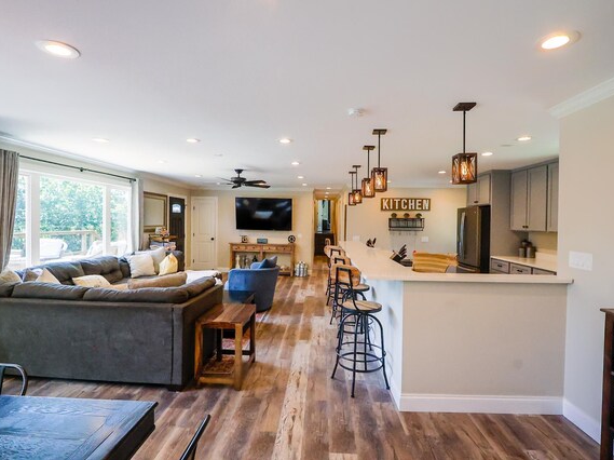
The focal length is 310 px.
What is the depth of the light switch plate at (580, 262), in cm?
225.8
